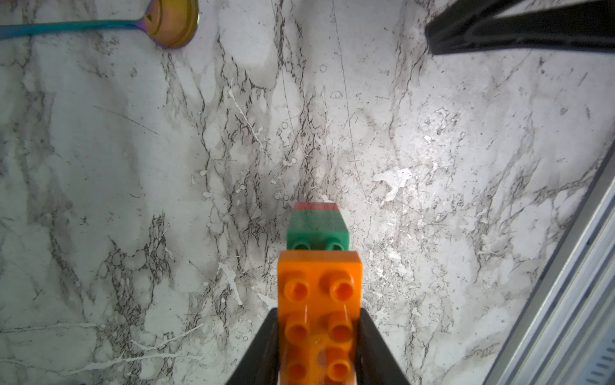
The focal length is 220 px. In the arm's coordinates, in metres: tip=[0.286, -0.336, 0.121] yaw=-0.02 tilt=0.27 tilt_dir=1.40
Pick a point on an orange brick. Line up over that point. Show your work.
Orange brick: pixel (319, 276)
Spot straight below the gripper: (314, 318)
Gap right in the picture ≈ 0.001 m
Gap up in the picture ≈ 0.029 m
Picture right, in the arm's axes = (cos(yaw), sin(yaw)) = (cos(-0.02), sin(-0.02)) = (1.000, -0.020)
Picture up, in the arm's axes = (-sin(yaw), cos(yaw)) = (0.020, 1.000)
Move = gap right × picture right + gap up × picture up = 0.001 × (1.000, -0.020) + 0.029 × (0.020, 1.000) = (0.002, 0.029) m
New position = tip + move = (0.286, -0.336) + (0.002, 0.029) = (0.288, -0.307) m
Length of the move = √(0.002² + 0.029²) = 0.029 m
Already lined up (within 0.02 m)? 0.029 ≥ 0.02, so no
